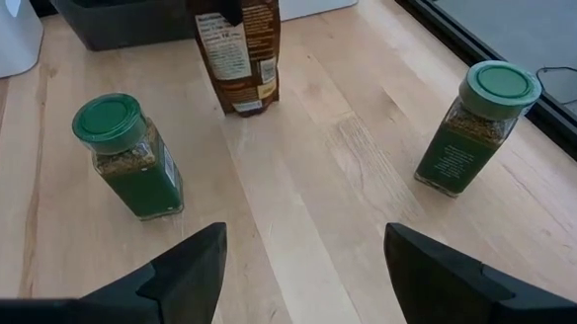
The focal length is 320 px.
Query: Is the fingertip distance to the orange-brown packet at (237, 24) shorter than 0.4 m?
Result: Yes
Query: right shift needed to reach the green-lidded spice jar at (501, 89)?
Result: Yes
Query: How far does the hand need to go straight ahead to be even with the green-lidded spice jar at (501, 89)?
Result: 11 cm
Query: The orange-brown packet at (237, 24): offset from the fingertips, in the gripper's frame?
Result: 4 cm left, 8 cm up, 19 cm forward
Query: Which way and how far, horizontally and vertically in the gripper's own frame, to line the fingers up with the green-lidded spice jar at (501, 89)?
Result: 13 cm right, 4 cm up
